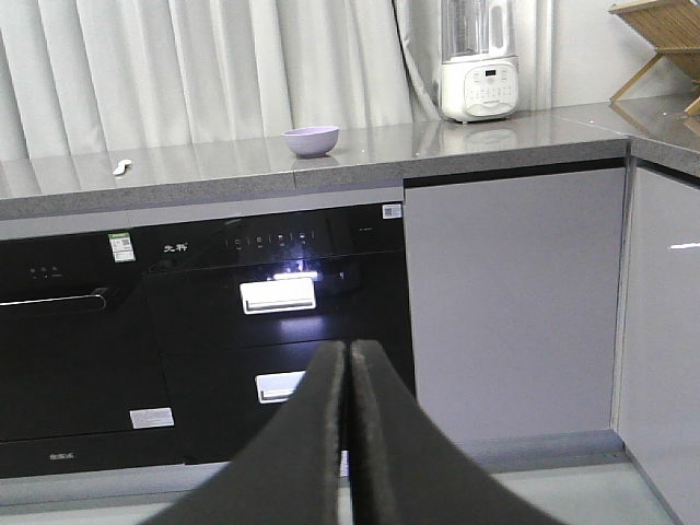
(1) I want to know how far the white blender at (479, 66) is from the camera.
Solution: 1.46 metres
(2) What distance separates point (388, 404) from the camera?
Solution: 0.09 metres
(3) please estimate depth for point (418, 33)
Solution: 1.67 metres
